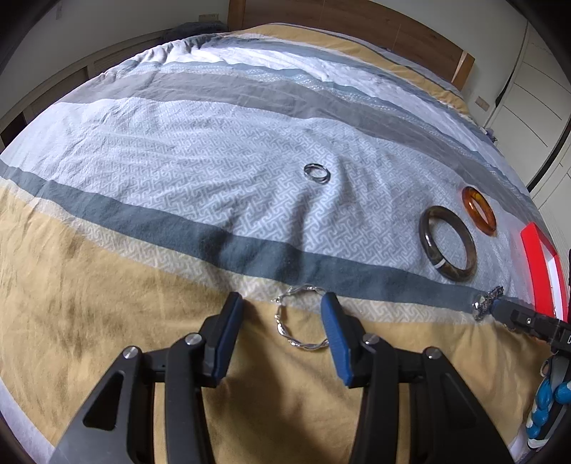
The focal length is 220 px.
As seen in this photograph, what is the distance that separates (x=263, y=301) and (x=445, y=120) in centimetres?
77.5

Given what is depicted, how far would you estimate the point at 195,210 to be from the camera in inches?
5.33

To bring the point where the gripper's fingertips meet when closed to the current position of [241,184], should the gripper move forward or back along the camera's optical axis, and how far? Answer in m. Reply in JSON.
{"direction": "forward", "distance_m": 0.023}

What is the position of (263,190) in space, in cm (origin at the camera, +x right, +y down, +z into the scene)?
(-1.3, -3.6, 15.3)

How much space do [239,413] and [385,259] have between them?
12.9cm

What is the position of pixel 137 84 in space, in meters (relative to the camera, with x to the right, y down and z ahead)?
(-0.265, -0.285, 0.256)

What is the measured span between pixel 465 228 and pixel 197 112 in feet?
1.038

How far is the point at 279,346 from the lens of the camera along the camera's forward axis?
10.0cm

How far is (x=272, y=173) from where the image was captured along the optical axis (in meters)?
0.164

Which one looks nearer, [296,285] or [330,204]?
[296,285]

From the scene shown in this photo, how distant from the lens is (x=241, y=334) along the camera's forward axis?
0.100m

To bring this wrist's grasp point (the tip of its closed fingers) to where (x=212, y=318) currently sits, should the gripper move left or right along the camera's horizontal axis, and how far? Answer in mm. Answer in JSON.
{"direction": "left", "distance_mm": 31}

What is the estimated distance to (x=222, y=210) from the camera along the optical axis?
0.455 feet

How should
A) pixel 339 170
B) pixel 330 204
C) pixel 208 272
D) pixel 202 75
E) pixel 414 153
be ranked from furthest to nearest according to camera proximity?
pixel 202 75 → pixel 414 153 → pixel 339 170 → pixel 330 204 → pixel 208 272

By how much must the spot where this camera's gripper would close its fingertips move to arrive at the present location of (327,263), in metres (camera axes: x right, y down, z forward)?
(0.028, -0.021, 0.002)

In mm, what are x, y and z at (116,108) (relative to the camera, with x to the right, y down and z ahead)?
(-235, -186, 200)

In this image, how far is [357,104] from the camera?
30.9 centimetres

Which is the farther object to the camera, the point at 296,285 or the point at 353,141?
the point at 353,141

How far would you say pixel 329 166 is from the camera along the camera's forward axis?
0.176 m

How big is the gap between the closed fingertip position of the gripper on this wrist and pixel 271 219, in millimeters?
49

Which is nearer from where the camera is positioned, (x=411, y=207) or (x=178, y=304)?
(x=178, y=304)

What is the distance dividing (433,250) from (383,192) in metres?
0.066

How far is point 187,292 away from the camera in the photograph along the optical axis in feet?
0.344

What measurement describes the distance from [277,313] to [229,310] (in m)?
0.028

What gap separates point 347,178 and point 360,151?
54 mm

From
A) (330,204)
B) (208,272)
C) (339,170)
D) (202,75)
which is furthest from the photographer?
(202,75)

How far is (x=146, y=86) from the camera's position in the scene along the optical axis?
0.826ft
